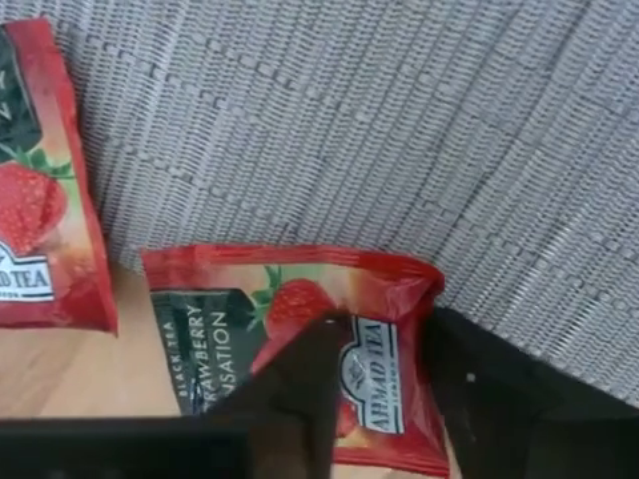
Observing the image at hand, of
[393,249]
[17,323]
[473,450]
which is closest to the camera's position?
[473,450]

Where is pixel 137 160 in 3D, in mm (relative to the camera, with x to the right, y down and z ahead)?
(-41, -18, 99)

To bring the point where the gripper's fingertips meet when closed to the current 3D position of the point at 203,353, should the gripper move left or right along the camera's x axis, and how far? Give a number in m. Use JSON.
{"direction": "left", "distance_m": 0.045}

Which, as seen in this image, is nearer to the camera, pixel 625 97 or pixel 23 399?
pixel 625 97

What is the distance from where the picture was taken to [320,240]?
0.097 metres

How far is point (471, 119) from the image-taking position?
0.083 m

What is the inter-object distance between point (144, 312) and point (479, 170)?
8.8cm

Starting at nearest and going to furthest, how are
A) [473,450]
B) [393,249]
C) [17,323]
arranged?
[473,450] < [393,249] < [17,323]

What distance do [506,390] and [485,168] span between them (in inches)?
1.74

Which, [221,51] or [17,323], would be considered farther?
[17,323]

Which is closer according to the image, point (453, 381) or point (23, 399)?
point (453, 381)

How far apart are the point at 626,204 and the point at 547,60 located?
0.033m

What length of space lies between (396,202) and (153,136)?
0.179ft

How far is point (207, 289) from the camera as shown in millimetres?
104

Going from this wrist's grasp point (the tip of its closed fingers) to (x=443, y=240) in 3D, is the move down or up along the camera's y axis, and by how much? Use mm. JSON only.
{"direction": "up", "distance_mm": 20}

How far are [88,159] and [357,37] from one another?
66 millimetres

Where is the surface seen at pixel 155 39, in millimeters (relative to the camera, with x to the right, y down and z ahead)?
(-33, -41, 89)

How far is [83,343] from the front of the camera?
12.0 cm

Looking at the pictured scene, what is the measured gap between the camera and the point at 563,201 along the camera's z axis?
0.085 metres

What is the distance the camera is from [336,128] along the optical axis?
0.290 ft

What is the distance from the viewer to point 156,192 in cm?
10.0

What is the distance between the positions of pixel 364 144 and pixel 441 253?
0.029 metres

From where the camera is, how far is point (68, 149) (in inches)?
3.91

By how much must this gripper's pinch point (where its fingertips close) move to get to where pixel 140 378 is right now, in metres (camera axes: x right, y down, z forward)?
(-0.065, 0.018, 0.012)

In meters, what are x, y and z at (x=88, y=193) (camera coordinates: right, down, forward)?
(-0.054, -0.011, 0.104)

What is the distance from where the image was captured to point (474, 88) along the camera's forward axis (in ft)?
0.266

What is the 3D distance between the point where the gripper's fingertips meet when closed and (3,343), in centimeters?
10.7
